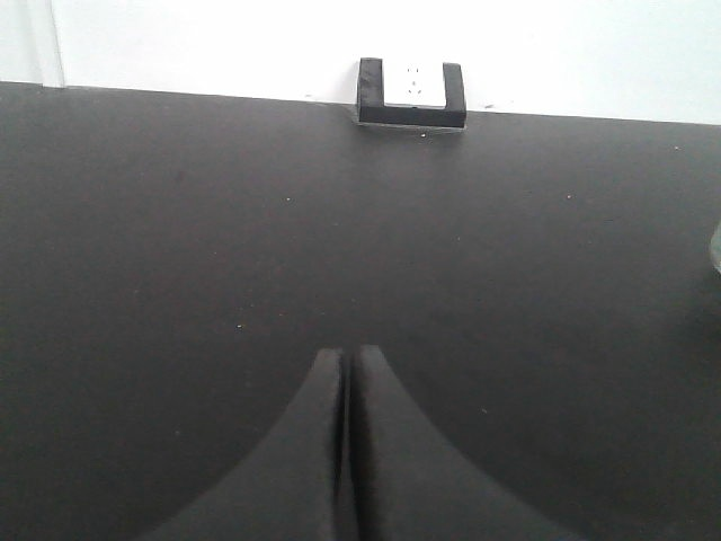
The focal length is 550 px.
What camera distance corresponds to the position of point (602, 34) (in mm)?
799

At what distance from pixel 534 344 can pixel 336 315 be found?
133 mm

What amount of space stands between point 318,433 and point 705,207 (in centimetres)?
63.8

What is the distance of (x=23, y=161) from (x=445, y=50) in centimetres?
56.3

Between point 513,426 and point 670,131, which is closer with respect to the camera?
point 513,426

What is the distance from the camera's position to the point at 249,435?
0.935ft

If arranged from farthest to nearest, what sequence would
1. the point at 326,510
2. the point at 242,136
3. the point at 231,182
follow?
the point at 242,136 > the point at 231,182 > the point at 326,510

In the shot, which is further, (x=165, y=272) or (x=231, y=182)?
(x=231, y=182)

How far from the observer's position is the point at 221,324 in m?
0.36

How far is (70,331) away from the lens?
0.34 meters

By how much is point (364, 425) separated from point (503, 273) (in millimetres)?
369

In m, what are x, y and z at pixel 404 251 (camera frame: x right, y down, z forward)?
(0.047, 0.005, 0.461)

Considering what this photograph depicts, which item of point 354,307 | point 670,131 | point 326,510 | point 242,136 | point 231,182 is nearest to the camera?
point 326,510

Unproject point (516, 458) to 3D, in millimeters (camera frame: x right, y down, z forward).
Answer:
(86, 109, 285)

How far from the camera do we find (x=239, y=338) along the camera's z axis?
350mm

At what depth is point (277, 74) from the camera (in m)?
0.81

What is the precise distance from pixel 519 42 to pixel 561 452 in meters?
0.66

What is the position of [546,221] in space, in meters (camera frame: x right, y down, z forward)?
(0.190, -0.023, 0.533)

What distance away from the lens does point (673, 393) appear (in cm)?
33.6

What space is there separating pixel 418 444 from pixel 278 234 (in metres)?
0.40

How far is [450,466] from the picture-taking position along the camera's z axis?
0.07m

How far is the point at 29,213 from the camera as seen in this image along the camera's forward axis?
470 mm

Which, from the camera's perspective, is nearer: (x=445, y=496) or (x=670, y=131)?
(x=445, y=496)
